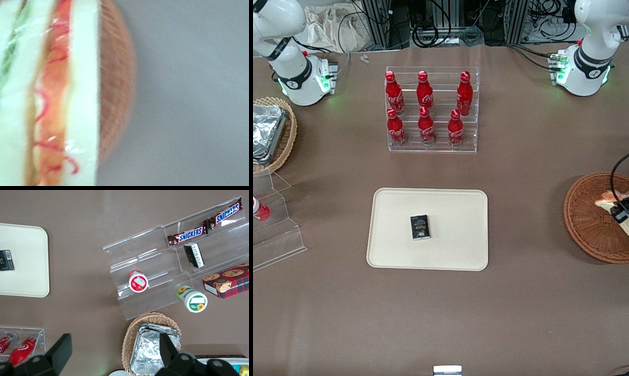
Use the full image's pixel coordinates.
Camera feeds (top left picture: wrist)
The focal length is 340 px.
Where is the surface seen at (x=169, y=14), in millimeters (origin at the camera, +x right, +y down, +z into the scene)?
(50, -91, 403)

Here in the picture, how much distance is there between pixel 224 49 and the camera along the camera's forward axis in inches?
16.28

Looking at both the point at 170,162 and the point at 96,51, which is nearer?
the point at 96,51

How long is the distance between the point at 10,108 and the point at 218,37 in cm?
33.9

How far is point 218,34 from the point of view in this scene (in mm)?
409

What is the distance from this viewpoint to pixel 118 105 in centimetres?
37.6

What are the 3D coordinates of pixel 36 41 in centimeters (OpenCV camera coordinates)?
(-3.5, -2.0, 13.1)

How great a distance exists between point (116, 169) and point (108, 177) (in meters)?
0.016

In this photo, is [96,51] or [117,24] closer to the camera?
[96,51]

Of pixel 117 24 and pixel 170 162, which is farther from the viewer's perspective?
pixel 170 162

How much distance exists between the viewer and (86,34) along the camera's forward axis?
13.4cm

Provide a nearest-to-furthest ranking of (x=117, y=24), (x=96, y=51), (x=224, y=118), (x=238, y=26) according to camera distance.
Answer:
(x=96, y=51) < (x=117, y=24) < (x=238, y=26) < (x=224, y=118)

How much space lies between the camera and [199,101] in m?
0.429

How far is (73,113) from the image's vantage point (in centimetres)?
11.4

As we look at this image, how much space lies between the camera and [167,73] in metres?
0.420

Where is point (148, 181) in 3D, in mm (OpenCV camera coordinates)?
(31, 117, 457)

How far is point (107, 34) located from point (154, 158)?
179 mm

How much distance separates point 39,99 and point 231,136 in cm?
36.8

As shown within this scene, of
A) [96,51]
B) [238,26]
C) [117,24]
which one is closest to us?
[96,51]

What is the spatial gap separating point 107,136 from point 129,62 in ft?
0.289

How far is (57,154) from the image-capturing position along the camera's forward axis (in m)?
0.107

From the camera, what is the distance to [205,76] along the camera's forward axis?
16.60 inches

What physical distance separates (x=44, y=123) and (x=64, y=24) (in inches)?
1.80
